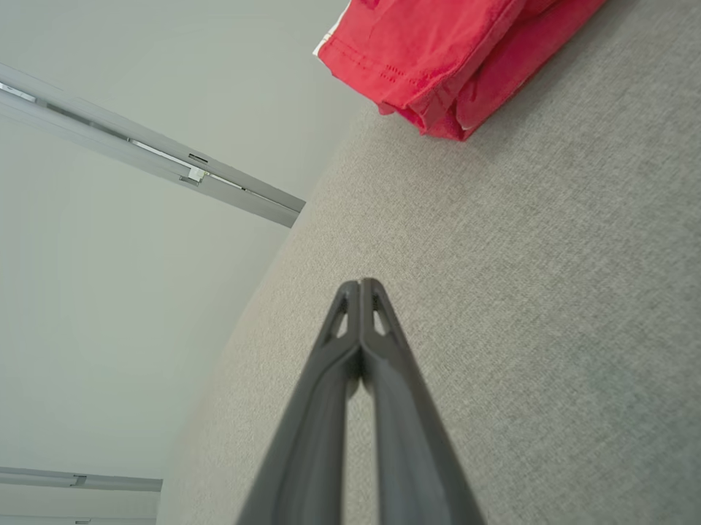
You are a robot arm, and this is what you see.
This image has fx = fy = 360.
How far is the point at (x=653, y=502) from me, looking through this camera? 3.8 in
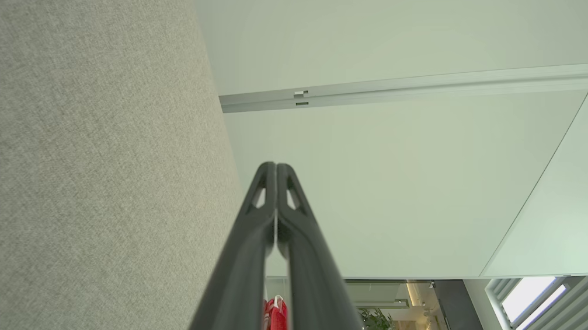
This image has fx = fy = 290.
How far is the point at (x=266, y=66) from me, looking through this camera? 26.4 in
